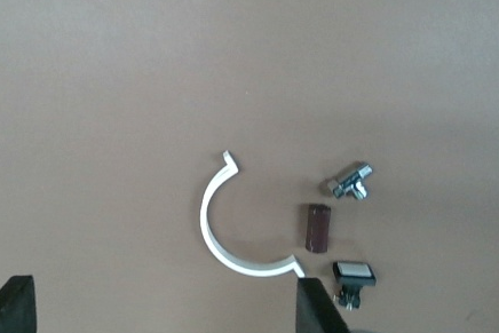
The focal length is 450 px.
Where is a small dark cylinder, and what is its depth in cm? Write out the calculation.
Pixel: (318, 221)
Endpoints: (315, 252), (320, 204)
Size in pixels = sqrt((320 - 315)**2 + (252 - 204)**2) = 48 px
Physical size ~ 6.5 cm
Distance = focal length * physical size / size in pixels = 450 * 6.5 / 48 = 60.9 cm
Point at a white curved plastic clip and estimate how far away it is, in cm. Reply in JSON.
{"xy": [290, 264], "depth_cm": 60.5}
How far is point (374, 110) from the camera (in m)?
0.578
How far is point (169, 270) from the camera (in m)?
0.638
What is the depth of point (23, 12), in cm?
59.3
